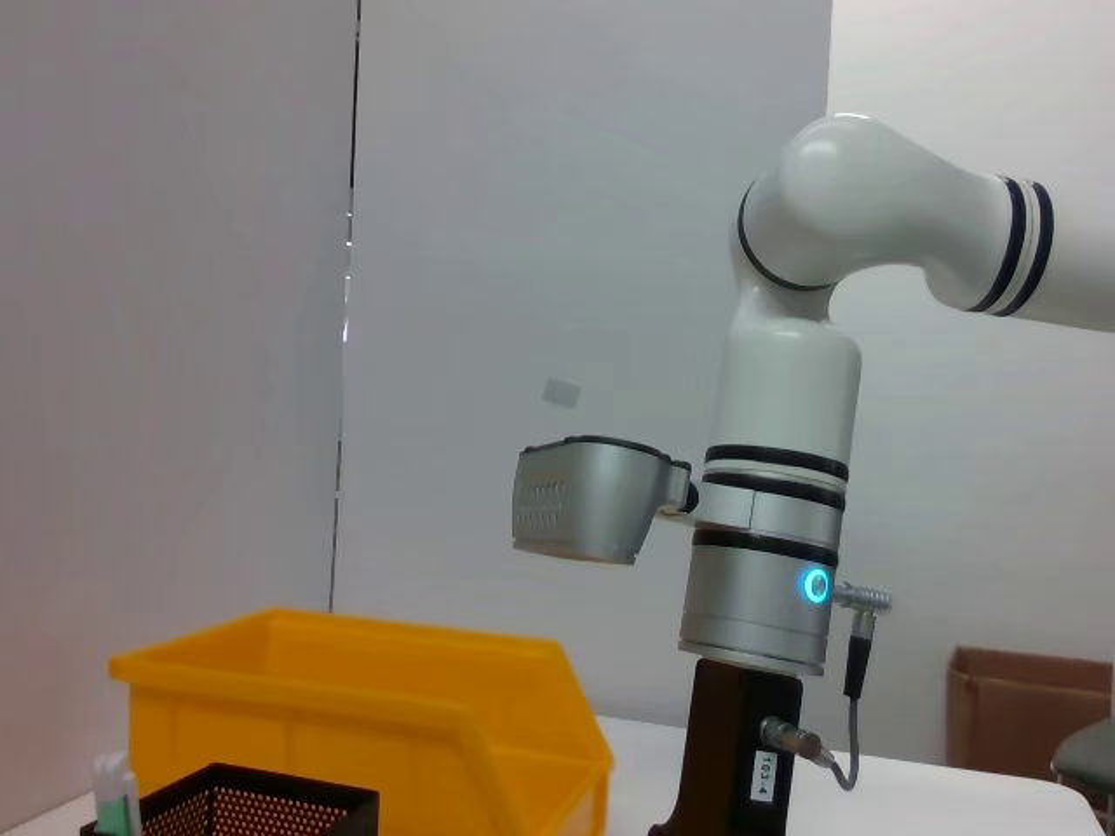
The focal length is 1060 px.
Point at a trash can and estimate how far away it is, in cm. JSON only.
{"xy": [347, 695], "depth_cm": 46.9}
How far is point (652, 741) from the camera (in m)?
0.791
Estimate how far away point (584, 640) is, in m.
0.885
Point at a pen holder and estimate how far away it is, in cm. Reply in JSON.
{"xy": [243, 803], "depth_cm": 40.0}
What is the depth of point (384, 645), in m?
0.600
